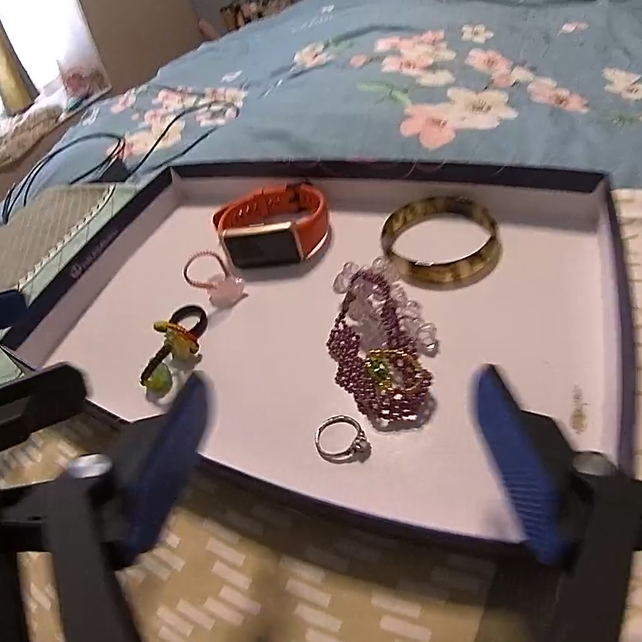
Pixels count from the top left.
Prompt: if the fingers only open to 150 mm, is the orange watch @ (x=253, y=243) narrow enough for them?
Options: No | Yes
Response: Yes

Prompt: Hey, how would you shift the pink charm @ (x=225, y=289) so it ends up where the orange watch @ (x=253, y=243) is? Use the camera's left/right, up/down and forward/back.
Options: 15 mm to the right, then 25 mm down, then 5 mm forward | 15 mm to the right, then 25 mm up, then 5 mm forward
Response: 15 mm to the right, then 25 mm up, then 5 mm forward

